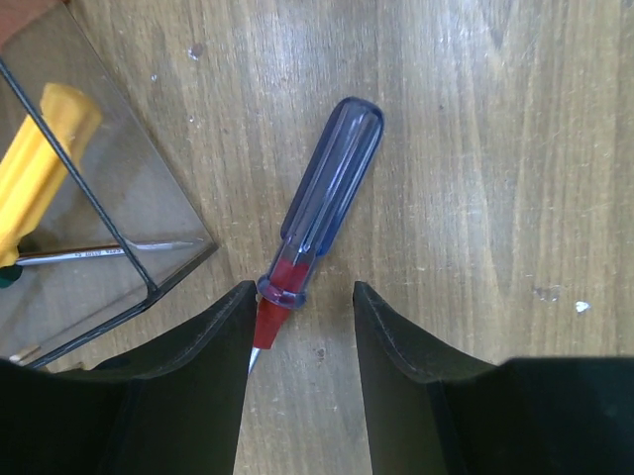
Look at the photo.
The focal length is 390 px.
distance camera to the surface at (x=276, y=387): 0.175 m
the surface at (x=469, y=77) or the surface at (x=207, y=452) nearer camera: The surface at (x=207, y=452)
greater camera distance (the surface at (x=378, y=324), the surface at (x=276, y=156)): The surface at (x=276, y=156)
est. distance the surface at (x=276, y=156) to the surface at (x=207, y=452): 0.109 m
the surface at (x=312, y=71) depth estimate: 0.150 m
